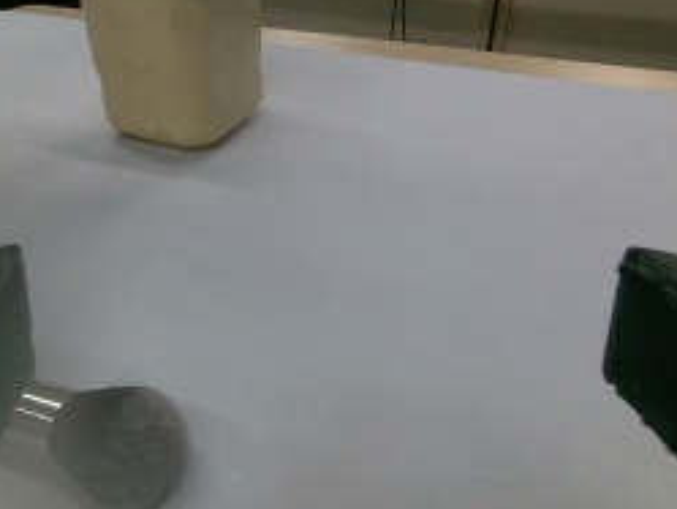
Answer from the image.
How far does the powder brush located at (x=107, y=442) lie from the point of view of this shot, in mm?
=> ~155mm.
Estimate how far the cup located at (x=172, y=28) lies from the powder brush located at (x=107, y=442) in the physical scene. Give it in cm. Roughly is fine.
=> ~21cm.
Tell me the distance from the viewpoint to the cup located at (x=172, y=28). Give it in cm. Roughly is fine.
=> ~29cm.
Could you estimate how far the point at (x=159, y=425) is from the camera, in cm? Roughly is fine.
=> ~16cm.
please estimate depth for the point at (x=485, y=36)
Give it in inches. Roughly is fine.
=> ~58in.
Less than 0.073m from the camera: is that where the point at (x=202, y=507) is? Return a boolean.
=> False
